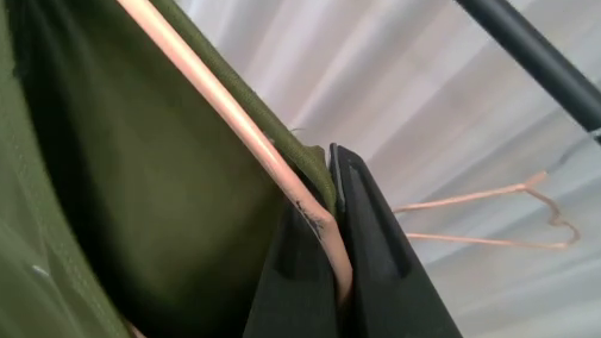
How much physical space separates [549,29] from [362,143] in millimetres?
559

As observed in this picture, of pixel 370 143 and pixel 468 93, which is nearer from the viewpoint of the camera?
pixel 468 93

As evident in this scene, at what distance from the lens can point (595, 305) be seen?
994mm

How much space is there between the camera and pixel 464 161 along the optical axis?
3.400 ft

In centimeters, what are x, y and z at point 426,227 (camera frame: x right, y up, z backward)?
(38.9, -18.2, -119.7)

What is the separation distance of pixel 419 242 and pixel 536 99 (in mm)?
541

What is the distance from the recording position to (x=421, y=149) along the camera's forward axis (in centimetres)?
110.0

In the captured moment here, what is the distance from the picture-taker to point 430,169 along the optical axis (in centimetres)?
110.8

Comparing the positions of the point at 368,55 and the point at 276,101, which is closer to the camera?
the point at 368,55

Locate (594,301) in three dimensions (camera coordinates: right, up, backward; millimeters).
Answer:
(760, -343, -992)

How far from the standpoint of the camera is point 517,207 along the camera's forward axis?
39.61 inches

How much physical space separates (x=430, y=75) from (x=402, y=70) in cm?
7.7

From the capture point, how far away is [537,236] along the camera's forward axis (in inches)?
39.82

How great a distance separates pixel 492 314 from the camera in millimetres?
1193

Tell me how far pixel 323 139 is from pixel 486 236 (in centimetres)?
55.7

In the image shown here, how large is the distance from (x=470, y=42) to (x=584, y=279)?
2.204ft

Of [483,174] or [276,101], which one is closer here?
[483,174]

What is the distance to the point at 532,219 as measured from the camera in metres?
0.997

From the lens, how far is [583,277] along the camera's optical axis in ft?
3.229

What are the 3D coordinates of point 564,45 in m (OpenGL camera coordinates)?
(0.550, 0.257, -0.801)

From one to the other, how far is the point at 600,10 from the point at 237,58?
1025 millimetres
